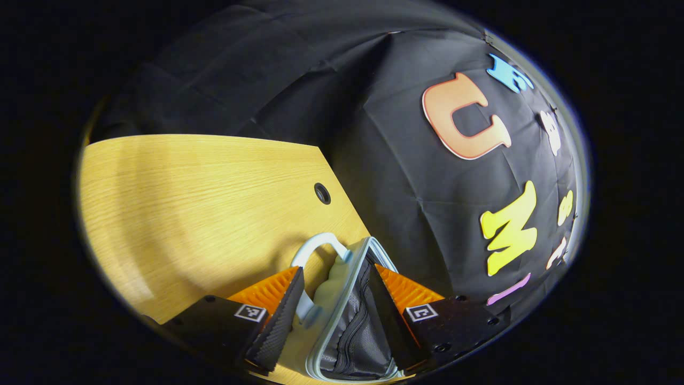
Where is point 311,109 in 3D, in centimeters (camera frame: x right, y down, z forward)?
(-8.8, -28.8, 44.0)

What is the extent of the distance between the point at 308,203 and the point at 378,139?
27.8 centimetres

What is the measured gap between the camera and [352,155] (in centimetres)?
44.8

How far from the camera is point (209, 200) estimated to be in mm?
119

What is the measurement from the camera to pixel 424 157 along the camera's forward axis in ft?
1.318

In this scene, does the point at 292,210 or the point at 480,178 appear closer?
the point at 292,210

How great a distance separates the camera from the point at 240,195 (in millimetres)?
157

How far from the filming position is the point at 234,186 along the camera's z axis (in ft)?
0.505

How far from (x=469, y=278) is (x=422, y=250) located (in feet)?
0.917

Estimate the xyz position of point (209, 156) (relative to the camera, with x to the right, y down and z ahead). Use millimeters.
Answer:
(-137, -45, 133)

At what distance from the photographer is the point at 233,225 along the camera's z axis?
133 mm

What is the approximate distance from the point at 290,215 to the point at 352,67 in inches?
19.14

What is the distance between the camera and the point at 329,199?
0.355m

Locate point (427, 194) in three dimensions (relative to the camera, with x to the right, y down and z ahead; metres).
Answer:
(0.235, -0.001, 0.420)

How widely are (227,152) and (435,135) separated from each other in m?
0.464

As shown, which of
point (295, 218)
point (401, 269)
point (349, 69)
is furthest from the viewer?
point (401, 269)

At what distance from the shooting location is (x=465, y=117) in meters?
0.344

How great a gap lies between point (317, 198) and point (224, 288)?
0.783ft

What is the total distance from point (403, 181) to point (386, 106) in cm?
23.9

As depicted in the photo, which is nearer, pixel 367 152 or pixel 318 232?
pixel 318 232

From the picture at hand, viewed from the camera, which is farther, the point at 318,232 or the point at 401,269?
the point at 401,269

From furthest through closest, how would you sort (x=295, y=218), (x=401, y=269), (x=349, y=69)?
(x=401, y=269) → (x=349, y=69) → (x=295, y=218)

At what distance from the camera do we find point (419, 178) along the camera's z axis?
41.6 cm
